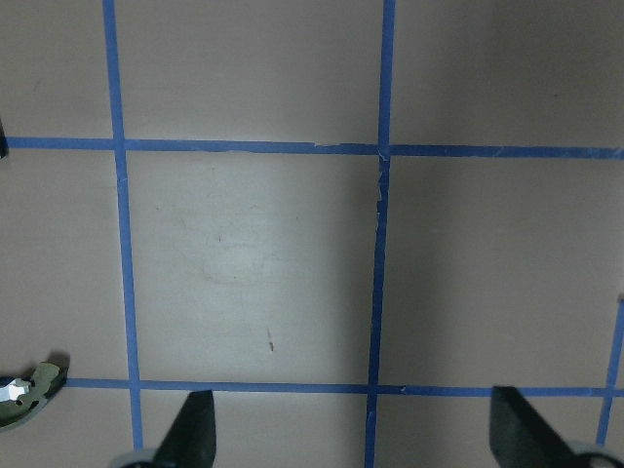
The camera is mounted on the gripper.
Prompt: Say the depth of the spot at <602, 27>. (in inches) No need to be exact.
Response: About 15 in from the camera.

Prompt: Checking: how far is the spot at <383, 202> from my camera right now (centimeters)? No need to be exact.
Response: I'd estimate 42 cm.

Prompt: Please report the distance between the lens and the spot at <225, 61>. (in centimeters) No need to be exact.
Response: Approximately 39 cm.

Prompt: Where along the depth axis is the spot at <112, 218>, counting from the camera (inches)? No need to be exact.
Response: Its depth is about 17 in.

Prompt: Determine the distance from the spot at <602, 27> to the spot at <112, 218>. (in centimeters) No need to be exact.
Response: I'd say 47 cm.

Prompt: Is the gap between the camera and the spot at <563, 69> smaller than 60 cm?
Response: yep

